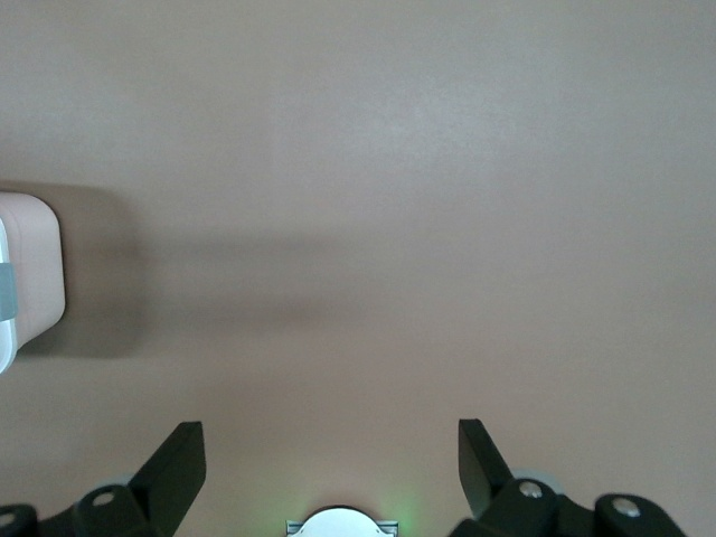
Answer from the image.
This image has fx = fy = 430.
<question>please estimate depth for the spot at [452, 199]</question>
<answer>The camera is 0.598 m from the spot at [452, 199].</answer>
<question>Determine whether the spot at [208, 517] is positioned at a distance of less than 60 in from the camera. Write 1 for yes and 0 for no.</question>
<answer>1</answer>
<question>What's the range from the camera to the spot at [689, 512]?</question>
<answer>Depth: 0.700 m.</answer>
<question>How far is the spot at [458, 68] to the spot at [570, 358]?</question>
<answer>About 0.446 m.</answer>
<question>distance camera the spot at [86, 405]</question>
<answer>It's roughly 0.664 m from the lens.</answer>
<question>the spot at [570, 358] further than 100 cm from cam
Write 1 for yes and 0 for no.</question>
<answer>0</answer>
